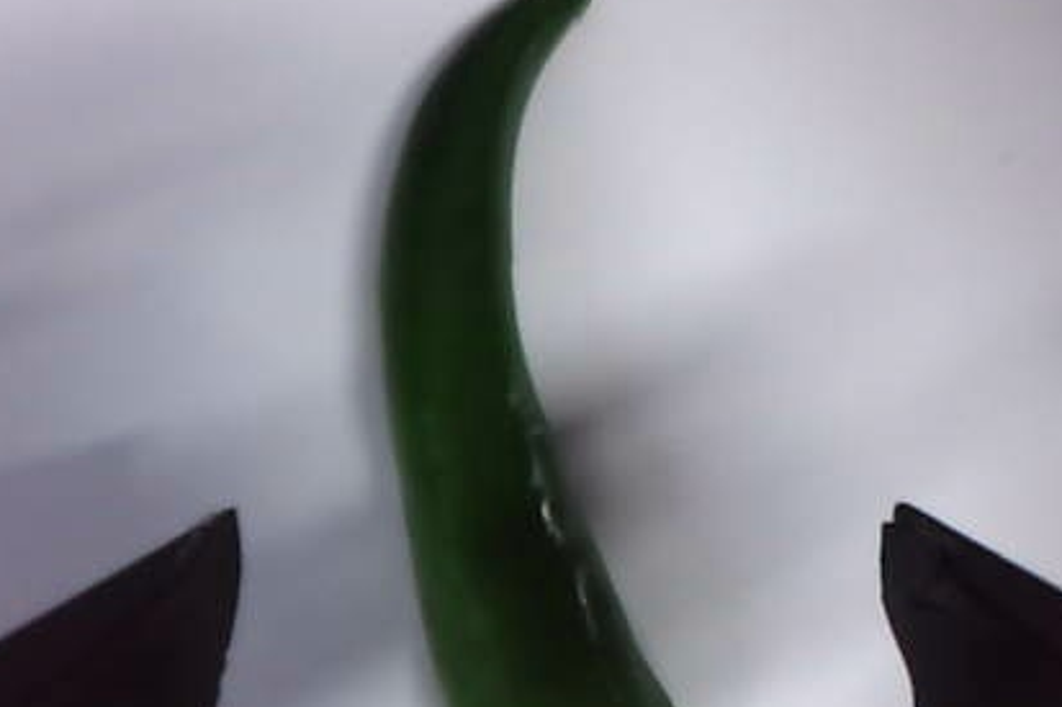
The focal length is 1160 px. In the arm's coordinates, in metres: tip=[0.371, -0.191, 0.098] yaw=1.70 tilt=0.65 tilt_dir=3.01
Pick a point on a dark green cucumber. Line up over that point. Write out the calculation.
Dark green cucumber: pixel (497, 494)
Going straight down, the gripper lands at: (507, 569)
Offset right in the image: about -0.002 m
Offset up in the image: about 0.010 m
Image right, in the arm's axes = (cos(yaw), sin(yaw)) = (cos(1.70), sin(1.70)) = (-0.129, 0.992)
Image up, in the arm's axes = (-sin(yaw), cos(yaw)) = (-0.992, -0.129)
Move = offset right * image right + offset up * image up = -0.002 * (-0.129, 0.992) + 0.010 * (-0.992, -0.129) = (-0.010, -0.003) m
Target = tip + move = (0.371, -0.191) + (-0.010, -0.003) = (0.361, -0.194) m
Length of the move = sqrt((-0.010)^2 + (-0.003)^2) = 0.010 m
Lined up already (within 0.02 m)? 0.010 < 0.02, so yes
